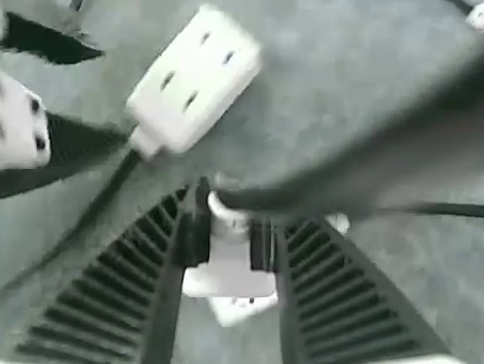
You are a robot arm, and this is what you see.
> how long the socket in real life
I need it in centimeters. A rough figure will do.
about 7 centimetres
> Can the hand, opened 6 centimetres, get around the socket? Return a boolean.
true
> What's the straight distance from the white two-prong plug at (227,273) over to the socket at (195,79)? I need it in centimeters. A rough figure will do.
about 11 centimetres
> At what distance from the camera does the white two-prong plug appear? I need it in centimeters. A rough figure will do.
about 13 centimetres
